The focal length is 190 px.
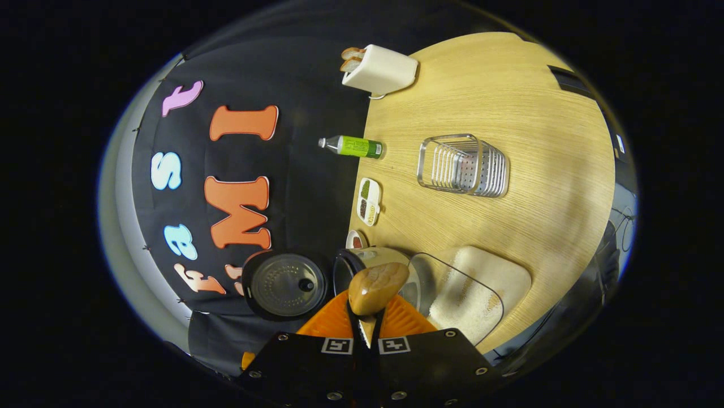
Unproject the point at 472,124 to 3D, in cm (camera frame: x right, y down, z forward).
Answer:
(19.7, -17.2, 25.0)

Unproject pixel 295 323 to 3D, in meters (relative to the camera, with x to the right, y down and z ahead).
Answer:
(-0.447, 0.857, 0.887)

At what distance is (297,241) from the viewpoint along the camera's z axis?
0.827 m

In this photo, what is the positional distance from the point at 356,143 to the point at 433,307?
0.516m

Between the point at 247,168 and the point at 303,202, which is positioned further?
the point at 303,202

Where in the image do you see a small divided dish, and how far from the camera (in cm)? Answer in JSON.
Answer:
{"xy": [369, 202], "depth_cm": 64.0}

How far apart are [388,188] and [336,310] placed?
474mm

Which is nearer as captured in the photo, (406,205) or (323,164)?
(406,205)

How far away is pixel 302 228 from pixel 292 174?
0.941ft

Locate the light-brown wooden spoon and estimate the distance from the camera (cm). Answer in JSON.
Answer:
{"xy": [378, 288], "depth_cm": 9.5}

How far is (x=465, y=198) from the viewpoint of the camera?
0.281 meters

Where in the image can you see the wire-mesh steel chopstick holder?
(464, 166)

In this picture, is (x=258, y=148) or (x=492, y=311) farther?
(x=258, y=148)

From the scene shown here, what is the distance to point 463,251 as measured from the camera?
25.3 cm

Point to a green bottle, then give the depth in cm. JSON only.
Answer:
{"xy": [352, 146], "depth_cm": 49.8}

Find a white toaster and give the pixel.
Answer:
(382,69)

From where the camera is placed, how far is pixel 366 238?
69.4 cm

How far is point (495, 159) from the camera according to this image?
18.7 centimetres

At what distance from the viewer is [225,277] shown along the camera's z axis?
0.720 metres

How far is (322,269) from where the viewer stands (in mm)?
438

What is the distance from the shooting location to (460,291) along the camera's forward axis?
24.3cm

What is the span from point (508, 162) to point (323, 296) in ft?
1.744
